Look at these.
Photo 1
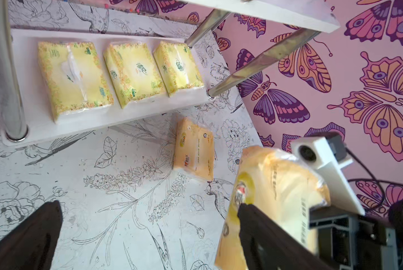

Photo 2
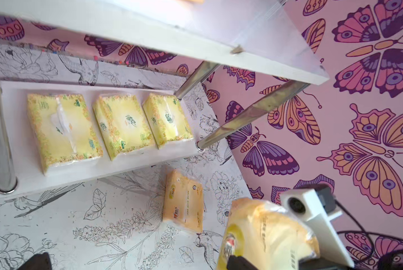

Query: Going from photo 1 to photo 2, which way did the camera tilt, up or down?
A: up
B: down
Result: A
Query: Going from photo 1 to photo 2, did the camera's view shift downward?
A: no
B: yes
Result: A
